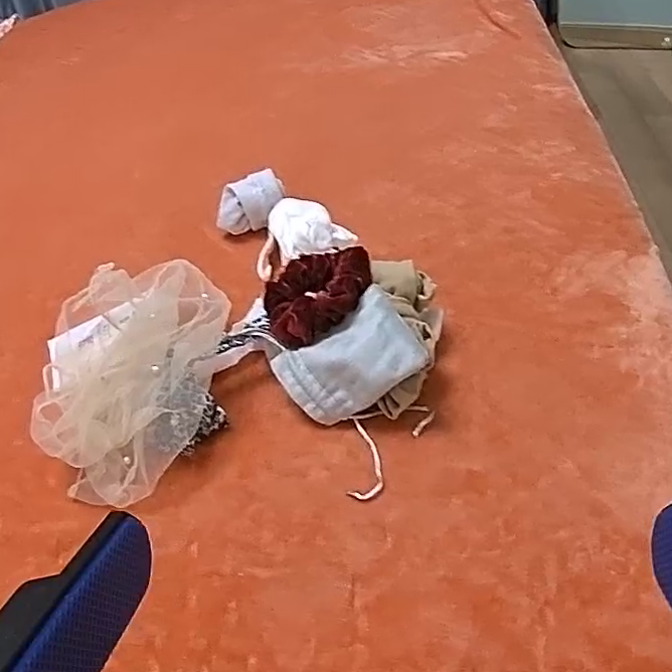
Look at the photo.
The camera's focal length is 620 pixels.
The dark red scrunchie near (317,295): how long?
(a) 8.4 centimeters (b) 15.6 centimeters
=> (a) 8.4 centimeters
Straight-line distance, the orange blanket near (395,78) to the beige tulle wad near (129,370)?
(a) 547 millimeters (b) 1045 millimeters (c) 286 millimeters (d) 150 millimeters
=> (a) 547 millimeters
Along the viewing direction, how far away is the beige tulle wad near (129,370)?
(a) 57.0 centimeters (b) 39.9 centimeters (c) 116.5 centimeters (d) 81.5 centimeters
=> (b) 39.9 centimeters
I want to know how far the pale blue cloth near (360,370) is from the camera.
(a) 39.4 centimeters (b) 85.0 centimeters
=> (a) 39.4 centimeters
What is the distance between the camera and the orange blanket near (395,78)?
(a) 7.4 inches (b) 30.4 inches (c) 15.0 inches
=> (b) 30.4 inches
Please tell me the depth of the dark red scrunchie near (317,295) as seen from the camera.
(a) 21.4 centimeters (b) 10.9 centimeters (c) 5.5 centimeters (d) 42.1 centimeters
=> (d) 42.1 centimeters
